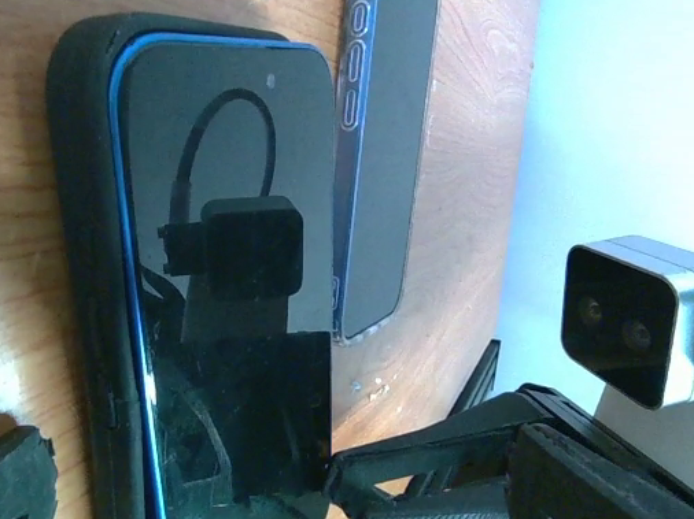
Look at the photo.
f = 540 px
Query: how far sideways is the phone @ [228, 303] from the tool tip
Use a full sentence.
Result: Taken left-right from the claw, the phone @ [228, 303] is located 1.1 centimeters left.
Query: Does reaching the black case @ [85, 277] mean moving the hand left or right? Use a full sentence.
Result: With respect to the fingers, the black case @ [85, 277] is located on the left.
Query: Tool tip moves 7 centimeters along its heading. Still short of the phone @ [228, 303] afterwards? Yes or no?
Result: No.
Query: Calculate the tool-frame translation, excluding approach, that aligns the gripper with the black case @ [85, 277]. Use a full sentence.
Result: The sideways and vertical offset from the gripper's axis to the black case @ [85, 277] is 3.4 centimeters left and 3.0 centimeters up.
